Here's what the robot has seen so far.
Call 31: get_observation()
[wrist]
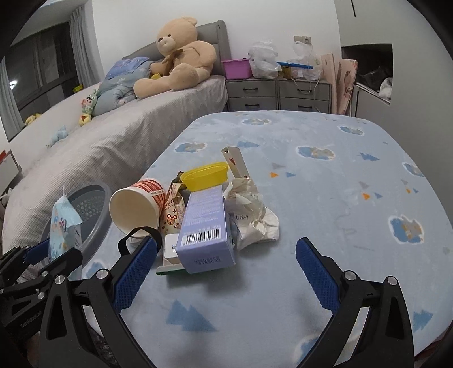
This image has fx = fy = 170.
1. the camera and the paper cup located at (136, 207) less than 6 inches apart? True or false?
False
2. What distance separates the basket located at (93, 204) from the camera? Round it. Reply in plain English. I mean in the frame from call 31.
Maybe 15 inches.
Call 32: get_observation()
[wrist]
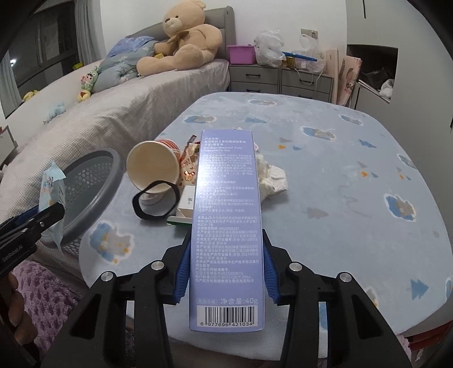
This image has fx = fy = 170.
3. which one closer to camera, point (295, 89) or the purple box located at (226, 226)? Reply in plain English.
The nearer one is the purple box located at (226, 226).
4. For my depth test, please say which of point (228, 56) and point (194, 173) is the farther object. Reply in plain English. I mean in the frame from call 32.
The farther one is point (228, 56).
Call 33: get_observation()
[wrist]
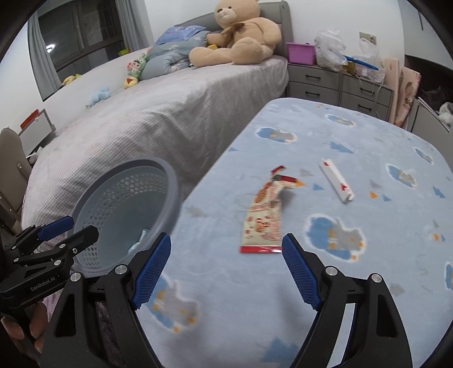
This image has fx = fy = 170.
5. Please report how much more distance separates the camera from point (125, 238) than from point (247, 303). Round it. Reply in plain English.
Around 10 inches deeper.
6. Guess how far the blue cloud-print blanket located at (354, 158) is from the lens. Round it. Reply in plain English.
The blue cloud-print blanket located at (354, 158) sits about 10 inches away.
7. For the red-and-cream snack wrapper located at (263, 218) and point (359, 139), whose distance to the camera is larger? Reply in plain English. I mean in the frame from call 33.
Probably point (359, 139).
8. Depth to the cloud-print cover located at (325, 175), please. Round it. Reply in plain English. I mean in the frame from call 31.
Somewhere near 11 inches.
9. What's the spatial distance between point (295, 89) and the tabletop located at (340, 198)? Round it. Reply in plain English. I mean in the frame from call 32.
Looks like 56 inches.
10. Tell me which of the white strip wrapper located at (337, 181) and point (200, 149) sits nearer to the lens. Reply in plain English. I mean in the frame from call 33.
I'd say the white strip wrapper located at (337, 181).
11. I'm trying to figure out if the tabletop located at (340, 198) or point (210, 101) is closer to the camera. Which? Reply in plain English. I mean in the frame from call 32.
the tabletop located at (340, 198)
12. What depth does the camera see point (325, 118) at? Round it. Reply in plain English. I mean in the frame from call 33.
Approximately 15 inches.
